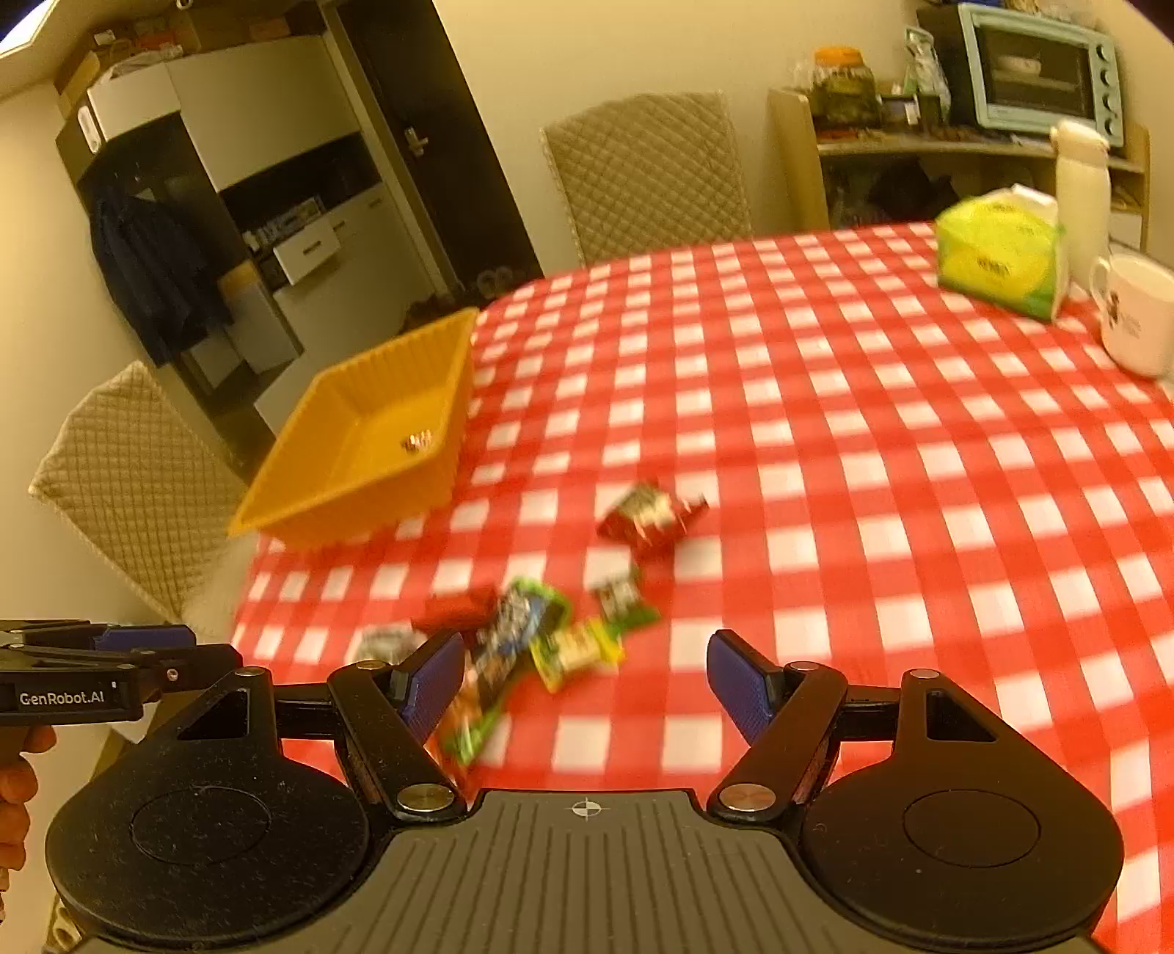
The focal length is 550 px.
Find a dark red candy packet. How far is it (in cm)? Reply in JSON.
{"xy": [650, 518], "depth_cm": 31.3}
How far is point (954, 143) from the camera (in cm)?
72.5
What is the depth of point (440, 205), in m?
2.933
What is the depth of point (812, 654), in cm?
25.4
